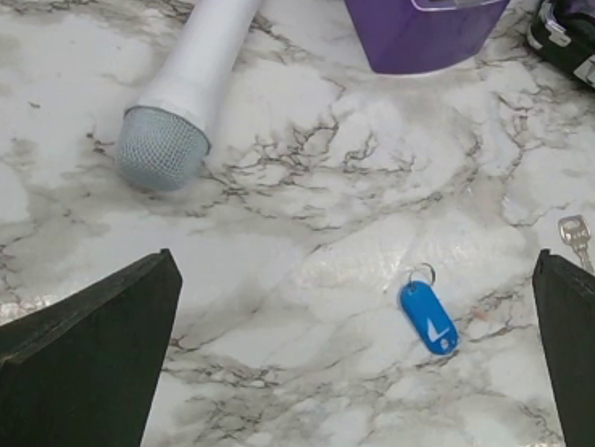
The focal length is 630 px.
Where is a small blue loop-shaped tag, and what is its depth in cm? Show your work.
Pixel: (418, 300)
Edge pixels: (407, 282), (450, 353)
Span in pixels = √((450 - 407)² + (353 - 282)²) = 83 px
Actual span ≈ 5.0 cm
Distance = focal length · actual span / span in pixels = 630 · 5.0 / 83 = 38.0 cm
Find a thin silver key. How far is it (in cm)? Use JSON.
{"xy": [576, 233], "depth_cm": 45.0}
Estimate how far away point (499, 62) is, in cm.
47.5
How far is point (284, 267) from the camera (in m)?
0.37
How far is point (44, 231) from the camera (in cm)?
32.9
